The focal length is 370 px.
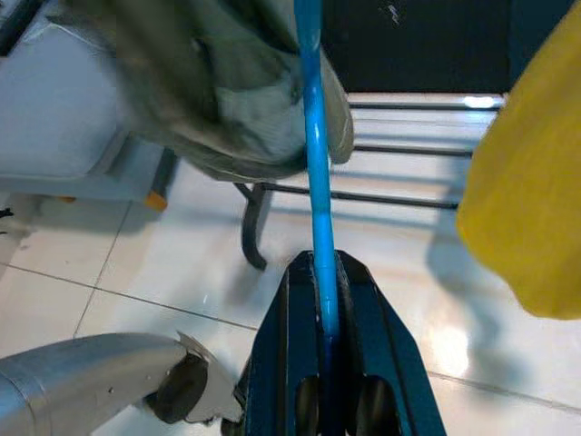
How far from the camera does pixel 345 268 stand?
0.088 meters

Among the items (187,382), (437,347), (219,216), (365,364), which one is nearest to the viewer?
(365,364)

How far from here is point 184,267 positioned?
0.905 m

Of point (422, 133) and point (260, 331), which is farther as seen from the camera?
point (422, 133)

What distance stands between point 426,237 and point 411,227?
3.6 cm

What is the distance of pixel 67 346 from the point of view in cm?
34.2

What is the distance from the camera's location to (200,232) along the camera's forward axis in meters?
0.933

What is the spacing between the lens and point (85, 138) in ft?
2.243

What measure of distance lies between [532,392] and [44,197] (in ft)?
4.191

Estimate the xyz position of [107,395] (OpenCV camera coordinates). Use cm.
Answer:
(-17.0, 17.0, 34.2)

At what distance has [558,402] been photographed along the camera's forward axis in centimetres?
59.6

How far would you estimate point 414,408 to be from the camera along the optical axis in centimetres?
6.1

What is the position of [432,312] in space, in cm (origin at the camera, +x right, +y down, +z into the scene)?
(27.9, 18.9, 70.4)

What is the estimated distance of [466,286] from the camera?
703 mm

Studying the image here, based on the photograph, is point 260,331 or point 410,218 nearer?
point 260,331

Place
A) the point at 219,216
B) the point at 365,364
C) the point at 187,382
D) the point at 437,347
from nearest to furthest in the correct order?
the point at 365,364 < the point at 187,382 < the point at 437,347 < the point at 219,216

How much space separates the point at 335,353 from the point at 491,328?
0.715m

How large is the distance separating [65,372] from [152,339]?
12.8 centimetres

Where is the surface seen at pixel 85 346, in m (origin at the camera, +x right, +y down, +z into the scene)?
(-0.196, 0.127, 0.351)

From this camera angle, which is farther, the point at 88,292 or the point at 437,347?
the point at 88,292

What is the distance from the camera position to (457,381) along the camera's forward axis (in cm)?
65.1

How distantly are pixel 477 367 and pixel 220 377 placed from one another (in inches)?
17.97

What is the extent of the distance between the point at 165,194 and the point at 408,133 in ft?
2.148
